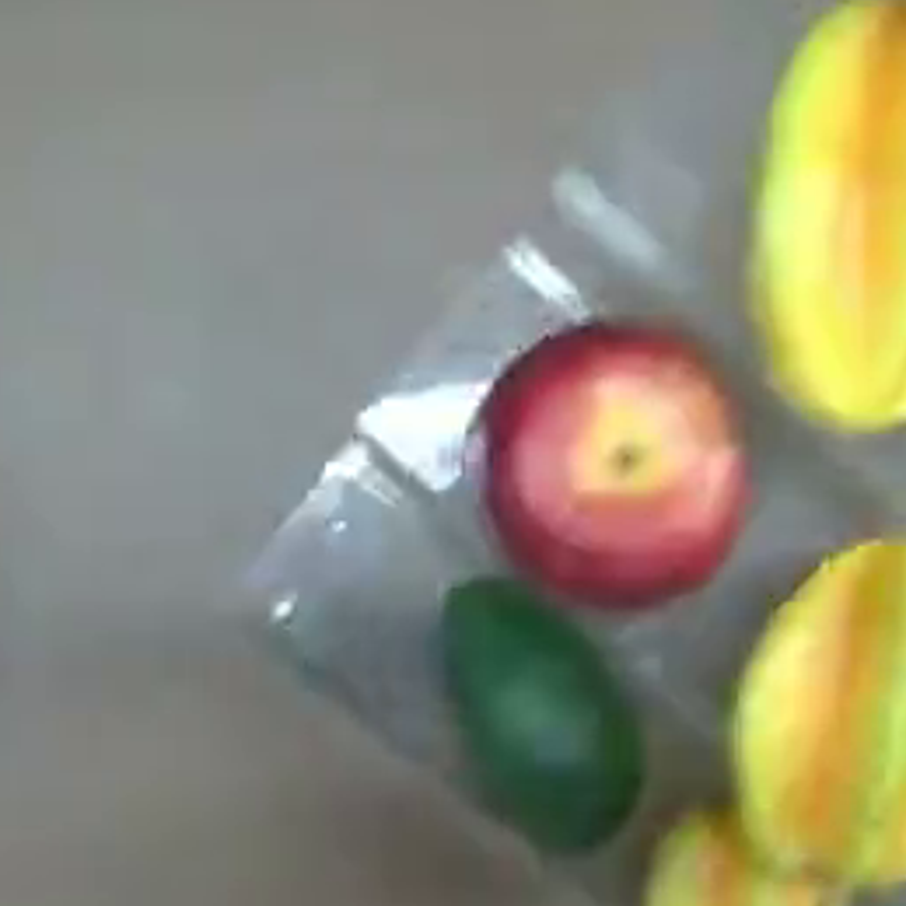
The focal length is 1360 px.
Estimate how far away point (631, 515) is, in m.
0.36
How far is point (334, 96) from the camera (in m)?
0.49
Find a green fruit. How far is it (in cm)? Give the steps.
Location: (543, 715)
Edges: (505, 578), (583, 850)
Size in the image = √((583 - 505)² + (850 - 578)²) = 283 px
Physical size ≈ 9.4 cm
Depth = focal length × physical size / size in the image = 1360 × 9.4 / 283 = 45.2 cm
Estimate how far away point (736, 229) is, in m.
0.51
